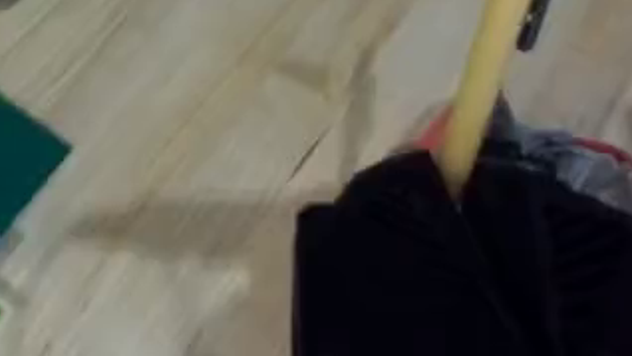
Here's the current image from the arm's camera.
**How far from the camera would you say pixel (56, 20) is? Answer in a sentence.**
Along the camera's viewing axis, pixel (56, 20) is 16.4 in out.

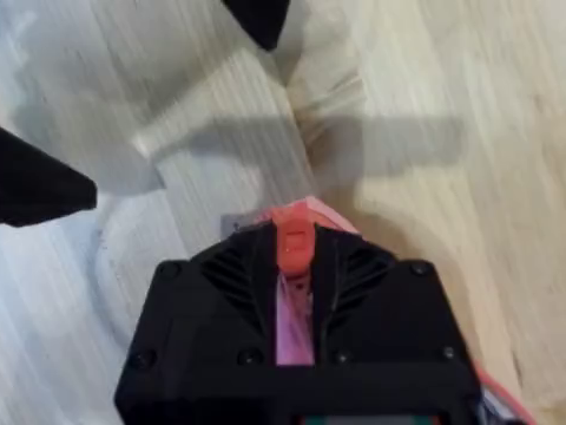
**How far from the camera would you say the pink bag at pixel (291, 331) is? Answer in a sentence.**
Along the camera's viewing axis, the pink bag at pixel (291, 331) is 7.3 in out.

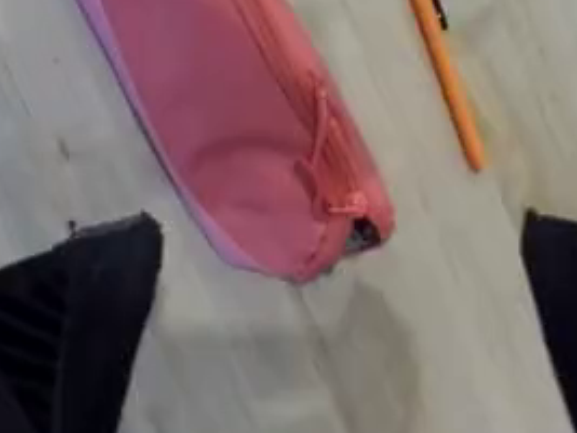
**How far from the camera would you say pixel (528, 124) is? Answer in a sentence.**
Along the camera's viewing axis, pixel (528, 124) is 18.0 in out.

